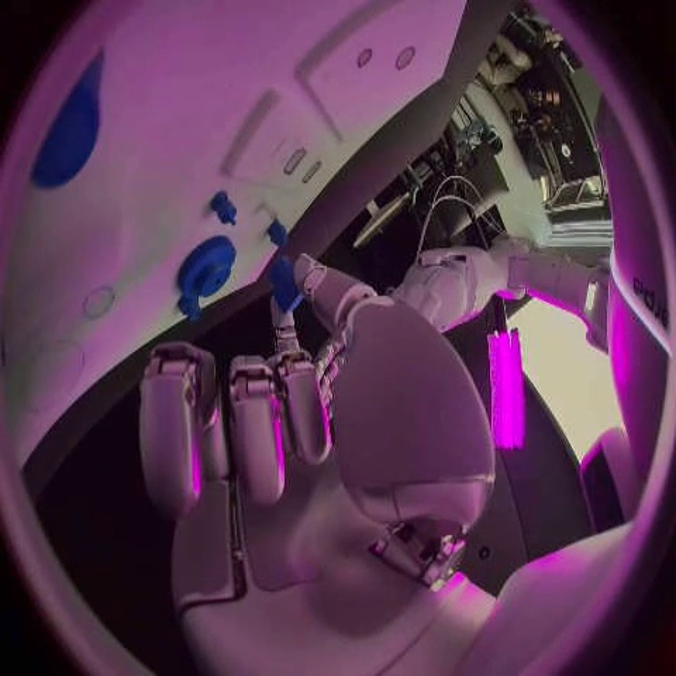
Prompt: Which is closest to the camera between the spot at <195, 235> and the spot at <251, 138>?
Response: the spot at <251, 138>

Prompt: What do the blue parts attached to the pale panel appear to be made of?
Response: The blue parts appear to be made of plastic.

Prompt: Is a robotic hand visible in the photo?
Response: Yes, a robotic hand is visible in the photo.

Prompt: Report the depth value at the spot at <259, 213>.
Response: 172 mm

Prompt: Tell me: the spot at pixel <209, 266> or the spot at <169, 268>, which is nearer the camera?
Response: the spot at <169, 268>

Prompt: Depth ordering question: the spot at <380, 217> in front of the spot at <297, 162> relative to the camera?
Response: no

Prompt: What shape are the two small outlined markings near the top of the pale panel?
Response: Small rounded ovals

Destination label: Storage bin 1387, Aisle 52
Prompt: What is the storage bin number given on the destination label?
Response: The storage bin number is 1387.

